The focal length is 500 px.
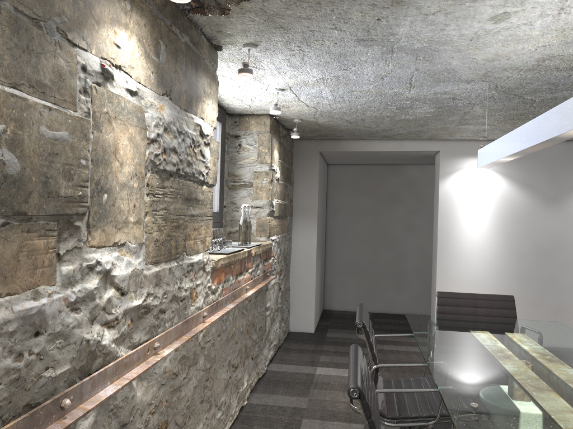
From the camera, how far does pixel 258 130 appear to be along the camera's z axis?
4187 mm

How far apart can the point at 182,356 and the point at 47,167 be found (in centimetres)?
120

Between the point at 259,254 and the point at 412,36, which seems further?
the point at 259,254

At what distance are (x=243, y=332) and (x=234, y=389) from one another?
1.22ft

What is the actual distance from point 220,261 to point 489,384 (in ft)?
4.62

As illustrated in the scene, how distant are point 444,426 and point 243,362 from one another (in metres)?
1.34

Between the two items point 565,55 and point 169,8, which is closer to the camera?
point 169,8

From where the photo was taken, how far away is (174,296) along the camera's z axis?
2.02 metres

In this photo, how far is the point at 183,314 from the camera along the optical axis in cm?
215

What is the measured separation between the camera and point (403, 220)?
668cm

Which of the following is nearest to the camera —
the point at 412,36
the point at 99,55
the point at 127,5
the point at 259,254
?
the point at 99,55

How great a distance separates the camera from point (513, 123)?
427 cm

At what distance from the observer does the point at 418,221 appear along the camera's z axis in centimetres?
666

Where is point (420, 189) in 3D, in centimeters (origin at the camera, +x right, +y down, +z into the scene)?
(180, -33, 665)

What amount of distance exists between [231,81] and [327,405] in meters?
2.27

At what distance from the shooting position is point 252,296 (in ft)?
11.4

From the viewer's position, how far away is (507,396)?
1.69 metres

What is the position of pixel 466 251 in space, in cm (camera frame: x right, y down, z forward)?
(191, 39, 525)

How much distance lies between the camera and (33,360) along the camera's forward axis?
1.15 metres

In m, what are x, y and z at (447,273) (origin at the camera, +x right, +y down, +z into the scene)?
(1.72, 0.63, 5.28)

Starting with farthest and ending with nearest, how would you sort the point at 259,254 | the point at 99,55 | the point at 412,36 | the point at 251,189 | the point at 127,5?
1. the point at 251,189
2. the point at 259,254
3. the point at 412,36
4. the point at 127,5
5. the point at 99,55

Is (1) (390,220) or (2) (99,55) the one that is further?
(1) (390,220)

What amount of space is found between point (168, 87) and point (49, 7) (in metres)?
0.75
